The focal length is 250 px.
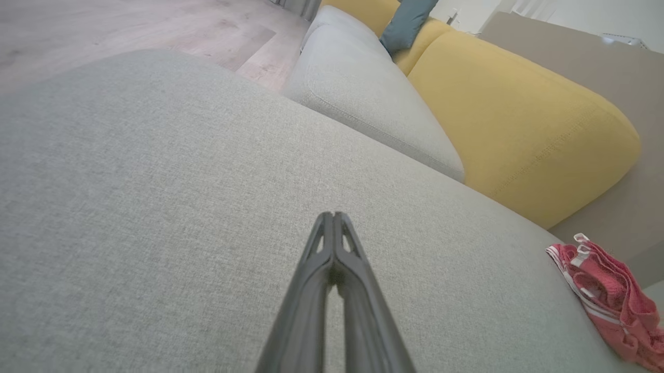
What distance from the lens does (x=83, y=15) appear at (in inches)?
37.62

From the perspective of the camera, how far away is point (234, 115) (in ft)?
0.995

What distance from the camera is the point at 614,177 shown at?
653 mm

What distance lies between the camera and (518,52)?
4.011 feet

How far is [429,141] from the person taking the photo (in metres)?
0.710

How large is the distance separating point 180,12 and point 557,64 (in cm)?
193.8

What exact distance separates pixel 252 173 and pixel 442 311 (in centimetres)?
22.6

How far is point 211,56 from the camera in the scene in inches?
48.19

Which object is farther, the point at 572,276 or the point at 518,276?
the point at 572,276

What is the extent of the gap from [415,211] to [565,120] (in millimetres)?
579

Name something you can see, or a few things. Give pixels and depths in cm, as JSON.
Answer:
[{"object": "garment", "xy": [612, 297], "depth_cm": 34.1}]

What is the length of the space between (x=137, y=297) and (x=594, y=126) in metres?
0.888

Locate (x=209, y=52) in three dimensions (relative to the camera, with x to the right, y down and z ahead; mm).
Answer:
(-612, -726, 1240)

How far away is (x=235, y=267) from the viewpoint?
179 mm

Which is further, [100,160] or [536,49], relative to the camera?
[536,49]

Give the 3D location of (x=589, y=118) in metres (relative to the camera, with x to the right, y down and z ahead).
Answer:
(0.616, -0.191, 0.578)

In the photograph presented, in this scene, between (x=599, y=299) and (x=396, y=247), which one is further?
(x=599, y=299)

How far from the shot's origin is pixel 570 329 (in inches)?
12.79
